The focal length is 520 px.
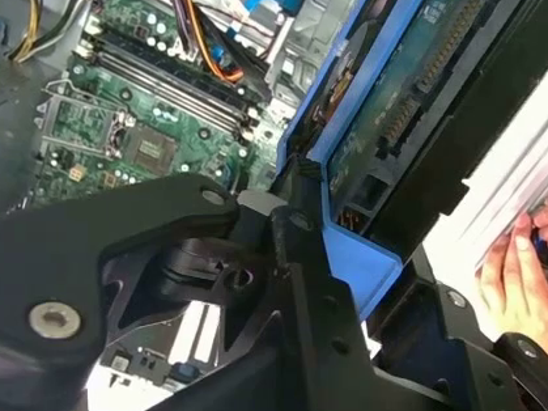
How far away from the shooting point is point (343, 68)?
0.609 feet

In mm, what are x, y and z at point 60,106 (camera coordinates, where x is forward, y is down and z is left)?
(483, -87, 189)

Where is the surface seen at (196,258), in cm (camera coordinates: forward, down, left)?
(11.2, 1.1, 1.6)

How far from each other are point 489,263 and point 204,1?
365 mm

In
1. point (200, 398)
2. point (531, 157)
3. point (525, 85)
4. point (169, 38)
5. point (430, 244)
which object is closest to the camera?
point (200, 398)

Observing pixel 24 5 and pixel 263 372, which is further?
pixel 24 5

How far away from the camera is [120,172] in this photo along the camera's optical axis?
506 mm

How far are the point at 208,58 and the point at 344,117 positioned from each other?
0.282 meters

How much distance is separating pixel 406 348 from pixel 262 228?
0.152 ft

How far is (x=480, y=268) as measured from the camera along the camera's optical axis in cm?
54.1

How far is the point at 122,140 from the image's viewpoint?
1.623 ft

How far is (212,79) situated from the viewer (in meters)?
0.456

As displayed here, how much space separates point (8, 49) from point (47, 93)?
0.200ft

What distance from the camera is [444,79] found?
116 millimetres

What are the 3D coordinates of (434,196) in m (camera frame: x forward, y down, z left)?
(0.125, -0.002, -0.040)

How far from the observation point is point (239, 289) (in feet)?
0.367

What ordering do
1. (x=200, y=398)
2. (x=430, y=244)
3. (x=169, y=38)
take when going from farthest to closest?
1. (x=430, y=244)
2. (x=169, y=38)
3. (x=200, y=398)

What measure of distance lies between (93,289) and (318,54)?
1.311ft

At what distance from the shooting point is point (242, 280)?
0.113 m

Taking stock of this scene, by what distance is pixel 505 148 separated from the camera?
0.486 metres

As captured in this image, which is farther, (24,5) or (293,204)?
(24,5)

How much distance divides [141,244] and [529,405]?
3.45 inches

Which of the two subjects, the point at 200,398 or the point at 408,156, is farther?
the point at 408,156
